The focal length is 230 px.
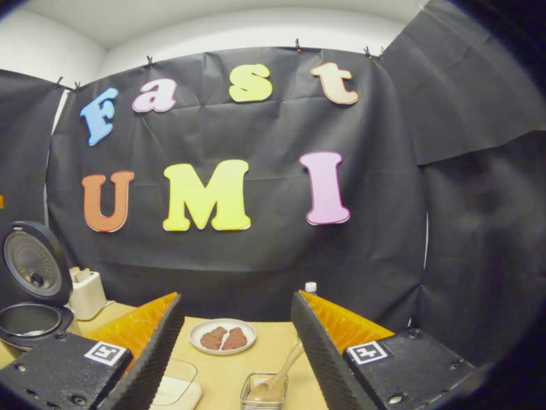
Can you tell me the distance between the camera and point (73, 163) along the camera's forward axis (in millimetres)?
771

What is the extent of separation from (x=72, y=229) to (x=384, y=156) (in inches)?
57.36

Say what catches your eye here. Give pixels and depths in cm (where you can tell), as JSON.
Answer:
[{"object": "white plate", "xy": [222, 336], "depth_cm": 56.4}, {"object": "small pale appliance", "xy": [86, 293], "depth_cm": 52.2}, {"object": "shallow clear dish", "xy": [175, 390]}, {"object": "desk", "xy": [220, 379]}, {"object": "small metal holder", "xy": [263, 394]}]

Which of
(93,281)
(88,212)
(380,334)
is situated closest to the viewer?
(380,334)

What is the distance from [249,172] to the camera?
2.825 feet

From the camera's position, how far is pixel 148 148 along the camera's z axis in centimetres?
84.2

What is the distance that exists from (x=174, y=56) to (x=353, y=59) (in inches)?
37.89

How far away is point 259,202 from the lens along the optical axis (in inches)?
33.15

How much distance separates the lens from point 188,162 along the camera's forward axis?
85.8 centimetres

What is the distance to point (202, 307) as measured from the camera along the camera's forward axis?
0.80 metres

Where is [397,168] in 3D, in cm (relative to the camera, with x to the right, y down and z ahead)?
(52.2, -16.9, 81.5)

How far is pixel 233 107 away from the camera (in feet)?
2.88

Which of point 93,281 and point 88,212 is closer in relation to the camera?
point 93,281

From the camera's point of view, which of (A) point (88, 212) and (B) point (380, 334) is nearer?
(B) point (380, 334)

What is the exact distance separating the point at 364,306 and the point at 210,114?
3.726 feet

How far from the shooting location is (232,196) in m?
0.85

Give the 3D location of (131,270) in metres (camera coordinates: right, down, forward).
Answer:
(-0.599, 0.325, 0.780)

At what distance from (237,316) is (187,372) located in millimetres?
437
